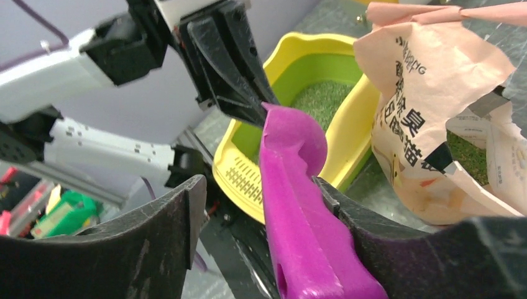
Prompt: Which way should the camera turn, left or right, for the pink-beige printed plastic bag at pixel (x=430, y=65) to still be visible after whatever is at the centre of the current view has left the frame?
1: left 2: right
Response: 2

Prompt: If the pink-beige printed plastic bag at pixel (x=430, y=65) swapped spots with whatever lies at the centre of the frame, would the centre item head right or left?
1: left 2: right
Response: 2

